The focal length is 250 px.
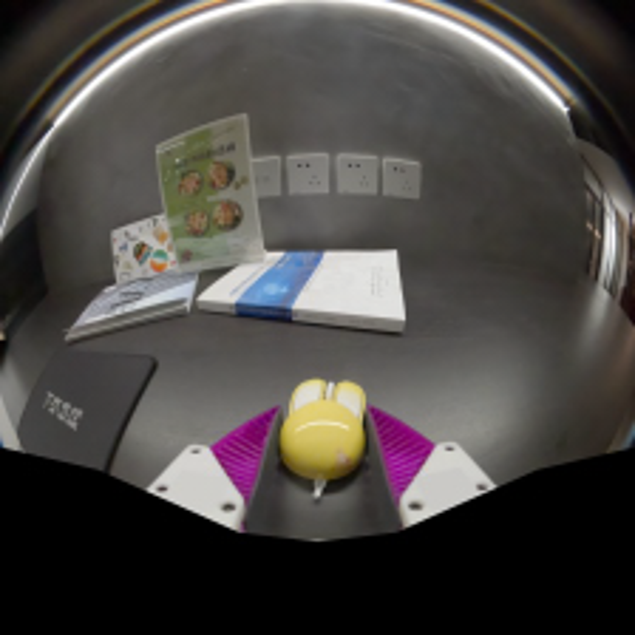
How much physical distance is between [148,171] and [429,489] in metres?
0.72

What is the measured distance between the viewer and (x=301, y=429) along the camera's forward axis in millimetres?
131

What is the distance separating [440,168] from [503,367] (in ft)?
1.49

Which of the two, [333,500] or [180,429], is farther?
[180,429]

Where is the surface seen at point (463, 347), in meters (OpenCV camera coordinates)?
(0.182, 0.038, 0.270)

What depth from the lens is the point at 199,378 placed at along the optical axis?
236 millimetres

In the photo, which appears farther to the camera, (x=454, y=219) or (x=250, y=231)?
(x=454, y=219)

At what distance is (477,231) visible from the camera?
513 mm

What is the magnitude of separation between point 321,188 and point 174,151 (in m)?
0.33

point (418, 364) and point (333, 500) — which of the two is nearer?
point (333, 500)

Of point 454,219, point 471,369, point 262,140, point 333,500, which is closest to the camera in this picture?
point 333,500

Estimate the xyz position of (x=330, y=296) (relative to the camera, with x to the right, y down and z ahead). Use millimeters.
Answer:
(17, -28, 337)

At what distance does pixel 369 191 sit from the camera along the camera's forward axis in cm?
47.9

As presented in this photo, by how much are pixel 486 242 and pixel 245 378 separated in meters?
0.65

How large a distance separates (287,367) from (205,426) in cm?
10.5

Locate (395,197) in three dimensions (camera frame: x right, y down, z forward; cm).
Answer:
(17.1, -26.4, 48.4)

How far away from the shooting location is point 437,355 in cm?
26.1

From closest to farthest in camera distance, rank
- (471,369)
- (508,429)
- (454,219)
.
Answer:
(508,429)
(471,369)
(454,219)

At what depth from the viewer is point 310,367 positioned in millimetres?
253

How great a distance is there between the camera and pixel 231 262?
480mm

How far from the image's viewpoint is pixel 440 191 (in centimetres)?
46.9

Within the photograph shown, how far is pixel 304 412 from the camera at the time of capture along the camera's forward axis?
0.14m
